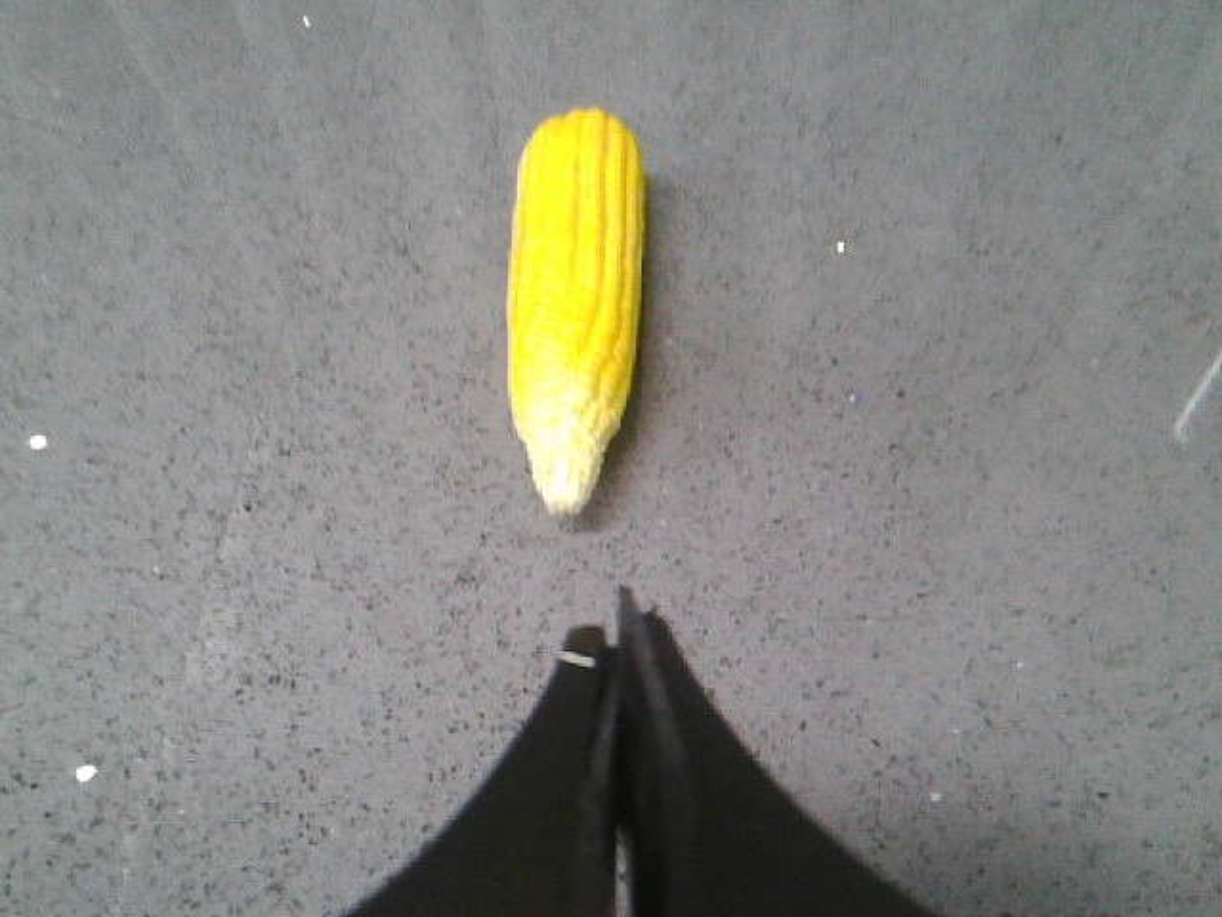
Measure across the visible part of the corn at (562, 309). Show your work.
Real span ~ 4.6 cm
Opposite edges: (506, 307), (638, 314)
Apparent span = sqrt((638 - 506)**2 + (314 - 307)**2) = 132 px
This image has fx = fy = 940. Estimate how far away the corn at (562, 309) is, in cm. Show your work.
Depth = focal length * real span / apparent span = 940 * 4.6 / 132 = 32.8 cm
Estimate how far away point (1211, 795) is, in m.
0.256
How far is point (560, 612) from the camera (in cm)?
29.7
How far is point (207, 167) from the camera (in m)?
0.442
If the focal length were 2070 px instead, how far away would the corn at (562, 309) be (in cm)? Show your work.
Depth = focal length * real span / apparent span = 2070 * 4.6 / 132 = 72.1 cm
